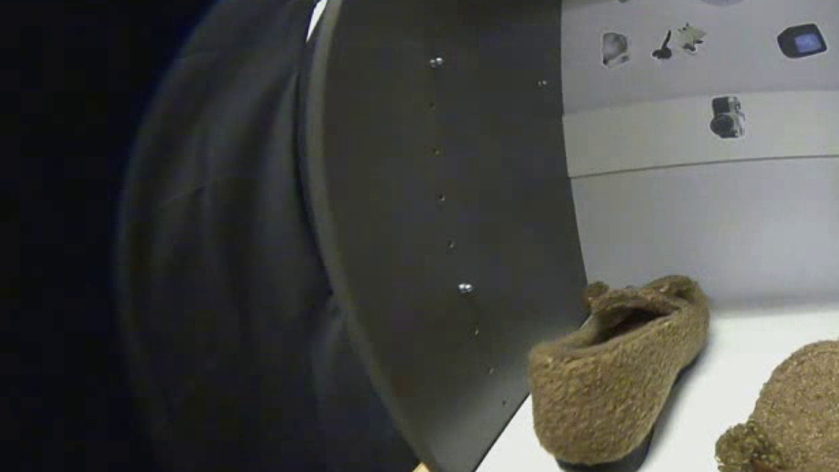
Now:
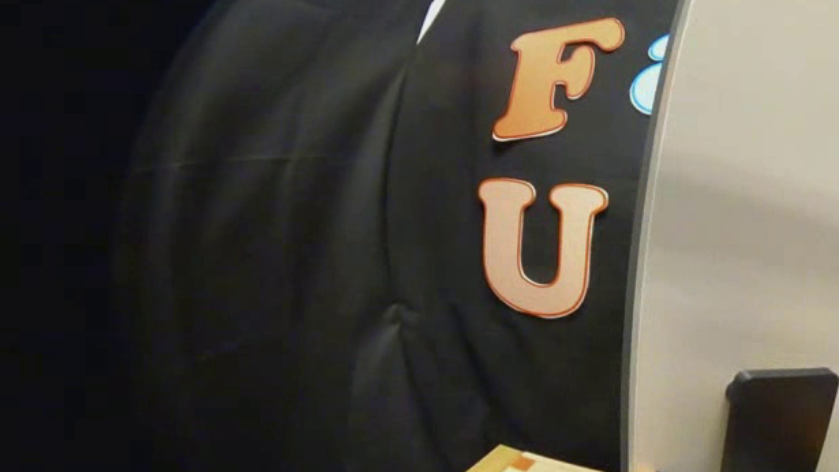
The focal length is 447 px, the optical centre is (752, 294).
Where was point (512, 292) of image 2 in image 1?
hidden
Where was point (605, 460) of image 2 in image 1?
hidden
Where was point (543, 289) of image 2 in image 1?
hidden
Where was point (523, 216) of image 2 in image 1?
hidden
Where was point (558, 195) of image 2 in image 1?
hidden
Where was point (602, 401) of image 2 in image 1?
hidden
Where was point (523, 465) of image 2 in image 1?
hidden
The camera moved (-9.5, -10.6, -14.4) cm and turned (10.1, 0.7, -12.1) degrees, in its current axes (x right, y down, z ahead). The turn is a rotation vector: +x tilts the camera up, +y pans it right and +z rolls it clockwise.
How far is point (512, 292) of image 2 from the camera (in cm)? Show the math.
Match in image 1: hidden, so can't triangulate
Depth ≈ 77.0 cm
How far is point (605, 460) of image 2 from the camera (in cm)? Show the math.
Match in image 1: hidden, so can't triangulate
Depth ≈ 81.0 cm
